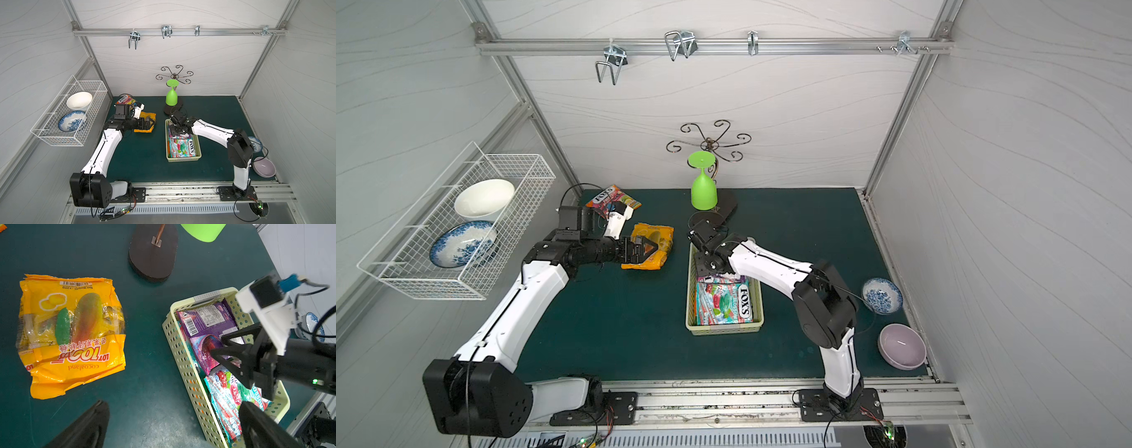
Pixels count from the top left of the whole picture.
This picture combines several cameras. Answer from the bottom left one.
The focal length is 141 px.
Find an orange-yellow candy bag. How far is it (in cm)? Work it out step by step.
Pixel: (71, 334)
Endpoints: (70, 388), (71, 278)
Apparent size = √((71 − 70)² + (388 − 278)²) = 110 px
True size ≈ 16.3 cm
Distance = focal length × true size ÷ apparent size = 141 × 16.3 ÷ 110 = 20.9 cm
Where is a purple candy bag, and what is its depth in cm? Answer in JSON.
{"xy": [206, 321], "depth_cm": 30.5}
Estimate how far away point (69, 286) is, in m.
0.22
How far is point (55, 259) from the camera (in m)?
0.28
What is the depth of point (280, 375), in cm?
19.2
